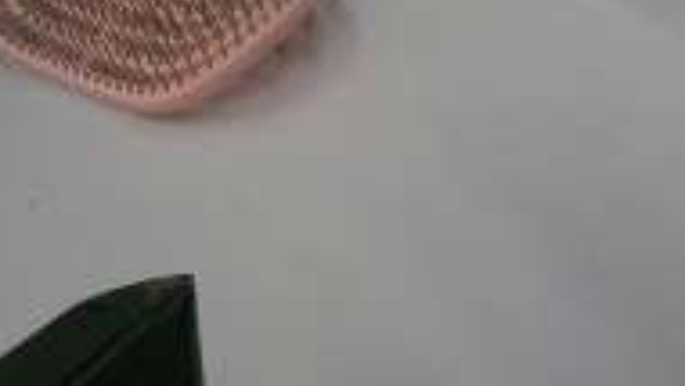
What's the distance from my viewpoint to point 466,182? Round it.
The camera is 0.20 metres from point 466,182.
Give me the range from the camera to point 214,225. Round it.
About 0.21 metres.
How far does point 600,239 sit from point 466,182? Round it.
About 0.04 metres, straight-line.
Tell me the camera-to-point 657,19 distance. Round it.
About 0.22 metres from the camera.
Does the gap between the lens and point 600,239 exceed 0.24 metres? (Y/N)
N.
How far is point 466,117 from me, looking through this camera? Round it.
I'd say 0.22 metres.
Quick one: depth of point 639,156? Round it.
Depth: 0.19 metres.
